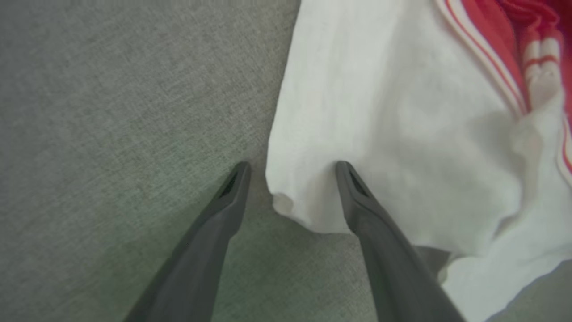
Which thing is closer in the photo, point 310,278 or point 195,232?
point 195,232

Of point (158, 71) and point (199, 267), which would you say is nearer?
point (199, 267)

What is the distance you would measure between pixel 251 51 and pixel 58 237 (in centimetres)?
10.3

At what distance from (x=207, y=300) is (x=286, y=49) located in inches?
3.70

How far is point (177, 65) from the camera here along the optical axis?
0.084 meters

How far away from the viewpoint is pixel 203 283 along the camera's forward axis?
2.38 inches

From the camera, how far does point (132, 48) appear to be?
8.2cm

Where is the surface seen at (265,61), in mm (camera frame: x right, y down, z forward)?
(-7, -38, 89)

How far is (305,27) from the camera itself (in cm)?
9.1

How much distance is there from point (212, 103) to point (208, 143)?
16mm

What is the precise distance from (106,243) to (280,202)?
0.069m

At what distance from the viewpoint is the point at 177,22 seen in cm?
8.5

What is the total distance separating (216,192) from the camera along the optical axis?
0.284 feet

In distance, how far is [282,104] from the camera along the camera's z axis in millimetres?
91

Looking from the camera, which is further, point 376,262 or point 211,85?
point 211,85

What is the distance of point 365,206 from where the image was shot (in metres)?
0.078

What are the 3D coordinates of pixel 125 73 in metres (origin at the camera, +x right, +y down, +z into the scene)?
(-0.060, -0.031, 0.082)

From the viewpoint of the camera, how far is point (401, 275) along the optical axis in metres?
0.057

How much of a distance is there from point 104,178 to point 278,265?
0.076 metres

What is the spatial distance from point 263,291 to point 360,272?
0.146 ft

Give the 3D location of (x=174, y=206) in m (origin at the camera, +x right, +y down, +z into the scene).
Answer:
(-0.042, 0.021, 0.085)
